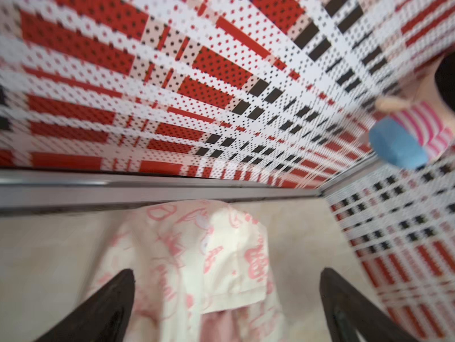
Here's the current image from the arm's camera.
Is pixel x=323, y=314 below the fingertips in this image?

yes

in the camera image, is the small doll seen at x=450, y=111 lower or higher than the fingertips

higher

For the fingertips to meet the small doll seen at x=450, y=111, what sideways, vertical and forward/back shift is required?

30.5 centimeters right; 3.7 centimeters up; 20.4 centimeters forward

